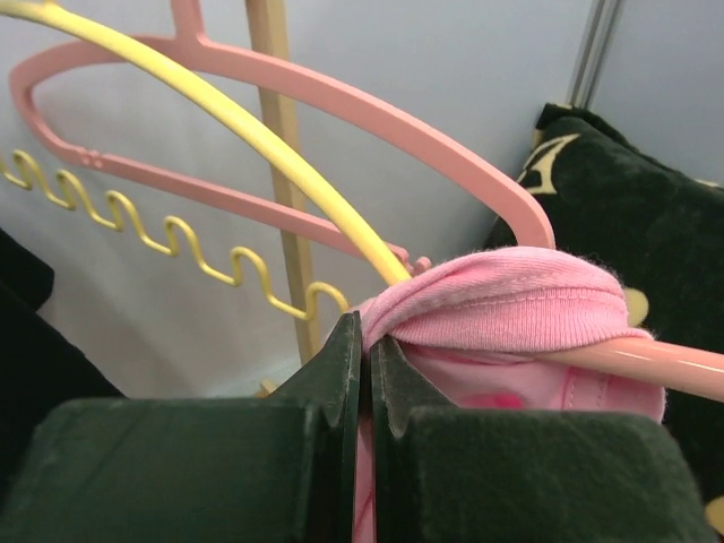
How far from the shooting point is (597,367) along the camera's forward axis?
110 mm

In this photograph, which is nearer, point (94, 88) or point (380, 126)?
point (380, 126)

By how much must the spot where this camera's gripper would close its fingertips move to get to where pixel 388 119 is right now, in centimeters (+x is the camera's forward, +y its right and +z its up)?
(5.9, 1.0, 9.2)

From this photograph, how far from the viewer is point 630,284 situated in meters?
0.457

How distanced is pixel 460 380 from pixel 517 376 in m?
0.016

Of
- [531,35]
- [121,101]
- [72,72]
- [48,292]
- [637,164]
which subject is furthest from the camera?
[531,35]

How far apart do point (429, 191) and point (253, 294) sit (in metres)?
0.293

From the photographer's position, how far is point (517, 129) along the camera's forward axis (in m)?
0.676

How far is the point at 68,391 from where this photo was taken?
0.331 m

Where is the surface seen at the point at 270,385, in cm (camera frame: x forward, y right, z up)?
(64.5, -14.3, -16.0)

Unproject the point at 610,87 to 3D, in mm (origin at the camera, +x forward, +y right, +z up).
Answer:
(646, 357, 278)

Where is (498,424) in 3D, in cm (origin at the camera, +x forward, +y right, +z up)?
(3.3, 1.0, -1.1)

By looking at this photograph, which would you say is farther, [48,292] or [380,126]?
[48,292]

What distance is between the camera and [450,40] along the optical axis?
1.743ft

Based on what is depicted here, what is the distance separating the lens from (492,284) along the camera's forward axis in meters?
0.111

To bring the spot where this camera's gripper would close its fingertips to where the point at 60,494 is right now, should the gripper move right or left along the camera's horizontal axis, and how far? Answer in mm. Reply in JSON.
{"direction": "left", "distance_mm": 20}

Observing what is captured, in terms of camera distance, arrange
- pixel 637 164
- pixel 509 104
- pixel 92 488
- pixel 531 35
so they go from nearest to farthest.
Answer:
pixel 92 488, pixel 637 164, pixel 531 35, pixel 509 104

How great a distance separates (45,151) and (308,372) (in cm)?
41.9

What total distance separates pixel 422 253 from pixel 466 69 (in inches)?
11.15

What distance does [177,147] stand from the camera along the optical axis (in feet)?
1.451

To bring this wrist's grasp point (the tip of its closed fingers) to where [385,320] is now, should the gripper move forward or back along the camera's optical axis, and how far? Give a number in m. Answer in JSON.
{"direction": "back", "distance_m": 0.028}

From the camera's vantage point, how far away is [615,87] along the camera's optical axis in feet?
2.098

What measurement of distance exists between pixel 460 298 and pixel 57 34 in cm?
42.2

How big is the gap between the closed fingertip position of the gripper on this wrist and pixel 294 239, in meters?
0.217

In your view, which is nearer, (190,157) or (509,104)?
(190,157)

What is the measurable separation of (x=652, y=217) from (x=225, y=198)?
1.435 feet

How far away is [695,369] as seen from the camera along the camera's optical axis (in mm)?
99
